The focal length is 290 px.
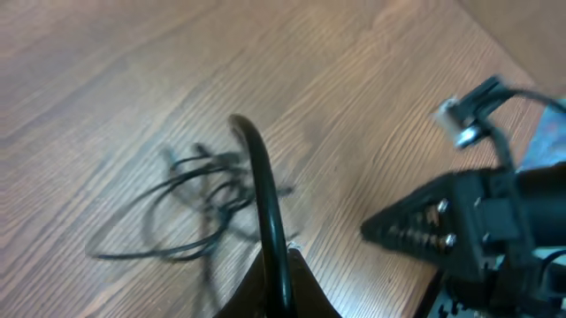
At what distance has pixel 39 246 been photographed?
327 mm

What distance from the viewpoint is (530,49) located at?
654 millimetres

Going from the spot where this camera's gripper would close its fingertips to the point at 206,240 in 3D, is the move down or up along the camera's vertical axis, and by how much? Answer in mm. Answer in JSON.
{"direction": "down", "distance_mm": 75}

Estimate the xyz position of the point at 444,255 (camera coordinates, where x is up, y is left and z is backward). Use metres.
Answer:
(-0.061, -0.102, -0.181)

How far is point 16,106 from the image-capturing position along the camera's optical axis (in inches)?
13.97

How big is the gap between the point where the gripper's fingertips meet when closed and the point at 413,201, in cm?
13.4

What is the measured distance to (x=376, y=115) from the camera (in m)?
0.52

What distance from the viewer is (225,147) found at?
1.383 ft

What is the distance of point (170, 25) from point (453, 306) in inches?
24.04

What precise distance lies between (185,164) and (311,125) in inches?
8.15

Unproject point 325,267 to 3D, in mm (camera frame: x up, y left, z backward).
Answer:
(-159, -60, -421)

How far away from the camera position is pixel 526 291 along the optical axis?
32.8 centimetres

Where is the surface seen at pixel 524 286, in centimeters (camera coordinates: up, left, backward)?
(-14.8, -28.0, -33.1)

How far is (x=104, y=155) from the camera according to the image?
1.216 feet

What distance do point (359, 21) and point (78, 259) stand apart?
0.60 meters

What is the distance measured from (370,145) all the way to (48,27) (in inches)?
20.03

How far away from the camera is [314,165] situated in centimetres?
45.7

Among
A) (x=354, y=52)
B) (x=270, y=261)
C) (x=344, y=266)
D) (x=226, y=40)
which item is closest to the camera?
(x=270, y=261)

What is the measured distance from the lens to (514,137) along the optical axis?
2.026ft

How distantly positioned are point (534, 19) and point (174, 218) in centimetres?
81.5

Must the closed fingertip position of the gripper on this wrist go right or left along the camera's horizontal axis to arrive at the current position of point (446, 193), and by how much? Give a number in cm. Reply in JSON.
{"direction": "right", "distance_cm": 10.3}

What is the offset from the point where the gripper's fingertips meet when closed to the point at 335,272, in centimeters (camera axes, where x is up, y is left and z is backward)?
(-13.4, -7.7, -32.9)

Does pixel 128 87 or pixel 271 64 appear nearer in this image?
pixel 128 87

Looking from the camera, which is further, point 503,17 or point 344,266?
point 503,17

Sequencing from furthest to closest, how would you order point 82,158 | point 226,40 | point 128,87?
point 226,40 → point 128,87 → point 82,158

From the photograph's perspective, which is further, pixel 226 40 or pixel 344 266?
pixel 226 40

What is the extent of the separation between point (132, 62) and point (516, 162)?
29.43 inches
